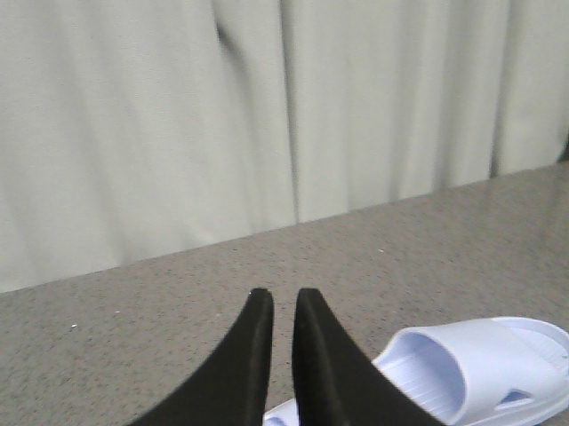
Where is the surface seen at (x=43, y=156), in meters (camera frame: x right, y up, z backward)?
(-0.265, 0.042, -0.483)

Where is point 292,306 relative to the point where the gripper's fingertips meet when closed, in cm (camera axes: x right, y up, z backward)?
(0.9, -9.9, -40.2)

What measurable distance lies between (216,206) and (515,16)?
0.543 m

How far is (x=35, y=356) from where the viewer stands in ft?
1.486

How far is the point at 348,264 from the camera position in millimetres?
587

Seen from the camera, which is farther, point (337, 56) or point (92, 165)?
point (337, 56)

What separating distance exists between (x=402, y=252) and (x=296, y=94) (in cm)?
26.2

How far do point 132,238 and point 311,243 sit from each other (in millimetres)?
245

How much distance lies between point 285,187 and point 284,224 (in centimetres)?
6.4

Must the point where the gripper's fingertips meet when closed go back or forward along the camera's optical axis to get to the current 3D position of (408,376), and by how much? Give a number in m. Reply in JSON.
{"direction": "forward", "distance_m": 0.277}

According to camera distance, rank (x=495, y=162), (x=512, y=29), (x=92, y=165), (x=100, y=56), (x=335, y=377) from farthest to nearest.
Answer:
(x=495, y=162)
(x=512, y=29)
(x=92, y=165)
(x=100, y=56)
(x=335, y=377)

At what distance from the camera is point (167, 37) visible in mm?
482

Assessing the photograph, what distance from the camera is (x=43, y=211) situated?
20.07 inches

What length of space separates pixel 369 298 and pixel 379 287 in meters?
0.026

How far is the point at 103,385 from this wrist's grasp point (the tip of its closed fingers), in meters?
0.383

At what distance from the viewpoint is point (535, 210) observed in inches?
28.11

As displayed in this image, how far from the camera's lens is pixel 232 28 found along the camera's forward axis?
1.667ft

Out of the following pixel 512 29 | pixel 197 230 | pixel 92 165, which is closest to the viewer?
pixel 92 165

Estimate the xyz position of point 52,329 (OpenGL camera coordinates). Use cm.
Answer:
(-25.4, -14.7, -48.4)

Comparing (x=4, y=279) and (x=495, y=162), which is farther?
(x=495, y=162)

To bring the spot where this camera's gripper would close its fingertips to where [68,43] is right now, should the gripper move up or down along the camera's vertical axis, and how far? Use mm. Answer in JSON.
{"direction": "up", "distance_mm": 188}

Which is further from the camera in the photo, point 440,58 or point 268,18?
point 440,58

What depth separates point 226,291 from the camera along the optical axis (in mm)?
540

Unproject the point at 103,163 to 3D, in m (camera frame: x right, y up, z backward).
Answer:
(-0.213, 0.037, -0.518)

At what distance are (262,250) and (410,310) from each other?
210 mm

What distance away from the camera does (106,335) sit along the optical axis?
0.479m

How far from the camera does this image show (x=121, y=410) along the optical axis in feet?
1.315
